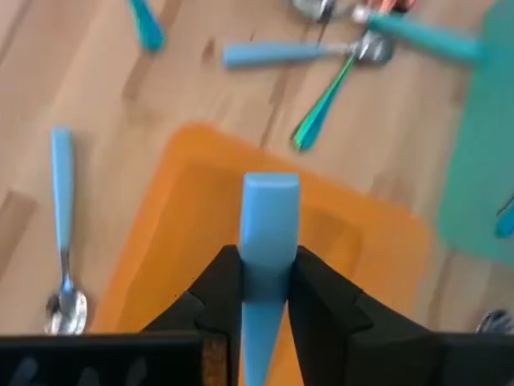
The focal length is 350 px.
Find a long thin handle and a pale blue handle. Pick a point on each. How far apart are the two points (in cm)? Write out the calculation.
Long thin handle: at (307, 131), depth ≈ 29.5 cm
Pale blue handle: at (62, 145), depth ≈ 25.6 cm
Offset in the image plane ≈ 18.8 cm
Depth offset = 29.5 - 25.6 = 3.9 cm
Total distance = √(offset in the image plane² + depth offset²) = √(18.8² + 3.9²) = 19.2 cm
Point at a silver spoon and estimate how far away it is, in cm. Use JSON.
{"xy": [68, 304], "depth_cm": 25.5}
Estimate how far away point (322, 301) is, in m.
0.070
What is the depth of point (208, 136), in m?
0.284
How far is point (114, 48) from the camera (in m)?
0.277
